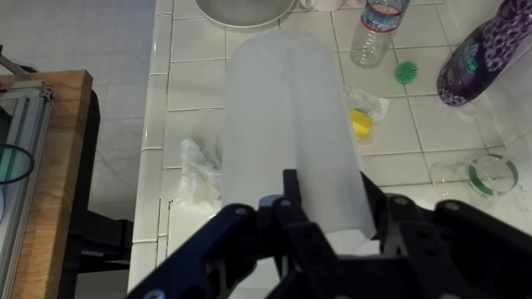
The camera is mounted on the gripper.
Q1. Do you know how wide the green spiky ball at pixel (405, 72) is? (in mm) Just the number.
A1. 40

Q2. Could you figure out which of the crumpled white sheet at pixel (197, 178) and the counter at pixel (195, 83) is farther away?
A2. counter

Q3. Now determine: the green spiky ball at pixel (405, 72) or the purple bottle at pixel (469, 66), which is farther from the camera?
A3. green spiky ball

